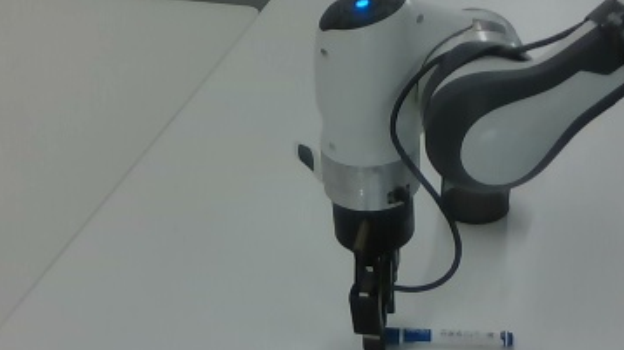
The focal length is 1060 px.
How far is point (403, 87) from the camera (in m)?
0.86
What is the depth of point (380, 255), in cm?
96.4
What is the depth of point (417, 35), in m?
0.85
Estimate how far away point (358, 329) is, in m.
1.00
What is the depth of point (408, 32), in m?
0.84
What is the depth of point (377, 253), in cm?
96.3
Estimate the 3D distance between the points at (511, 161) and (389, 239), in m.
0.18
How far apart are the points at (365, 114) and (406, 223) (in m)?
0.14
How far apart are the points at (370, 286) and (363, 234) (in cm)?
5.0
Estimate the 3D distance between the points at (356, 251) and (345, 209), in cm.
4.1
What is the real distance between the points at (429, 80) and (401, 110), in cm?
3.7
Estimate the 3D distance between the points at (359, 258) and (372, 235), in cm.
3.0
